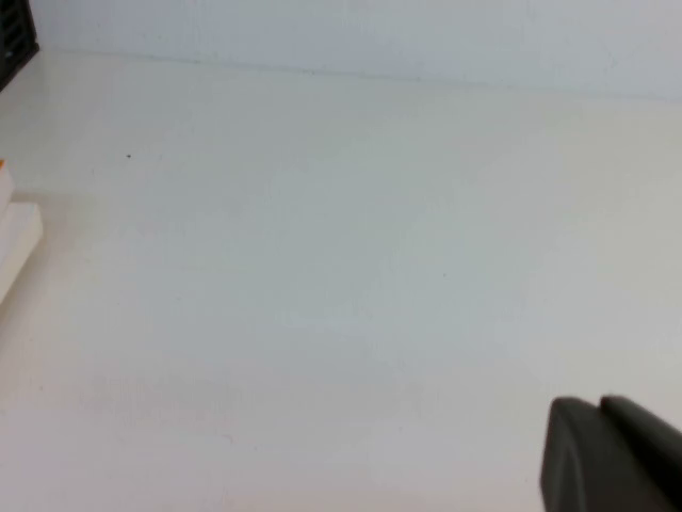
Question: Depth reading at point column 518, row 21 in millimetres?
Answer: ~540 mm.

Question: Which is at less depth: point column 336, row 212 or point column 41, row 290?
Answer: Point column 41, row 290.

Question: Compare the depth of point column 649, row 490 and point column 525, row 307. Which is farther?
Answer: Point column 525, row 307.

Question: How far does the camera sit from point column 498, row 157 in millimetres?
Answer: ~484 mm.

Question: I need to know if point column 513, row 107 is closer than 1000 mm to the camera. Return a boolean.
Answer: True

